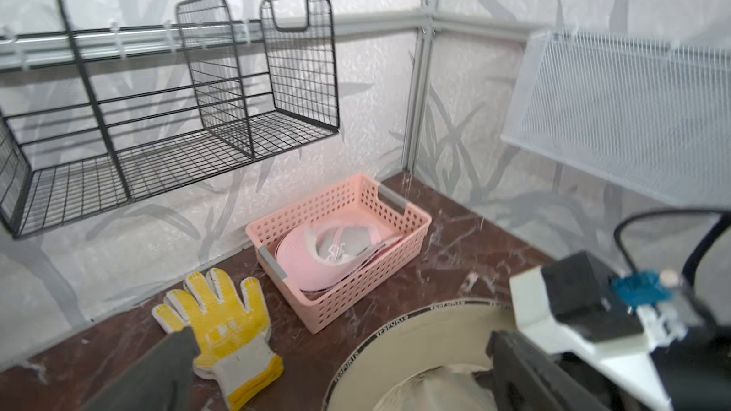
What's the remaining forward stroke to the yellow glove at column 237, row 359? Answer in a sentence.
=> For the fingertips to be even with the yellow glove at column 237, row 359, the arm must advance 8.4 inches.
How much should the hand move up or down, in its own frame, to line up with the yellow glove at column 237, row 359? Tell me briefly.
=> It's 13.0 inches down in the gripper's frame.
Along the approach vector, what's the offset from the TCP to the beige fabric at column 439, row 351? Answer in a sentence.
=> The axial distance from the jaws to the beige fabric at column 439, row 351 is 3.1 inches.
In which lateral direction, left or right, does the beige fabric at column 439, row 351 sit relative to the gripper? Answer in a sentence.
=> Measured against the claw, the beige fabric at column 439, row 351 lies right.
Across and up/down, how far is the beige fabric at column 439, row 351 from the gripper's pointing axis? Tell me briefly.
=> Move 2.7 inches right and 4.6 inches down.
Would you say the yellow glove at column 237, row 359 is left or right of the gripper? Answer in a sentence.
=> Aligning the TCP with the yellow glove at column 237, row 359 requires a shift to the left.
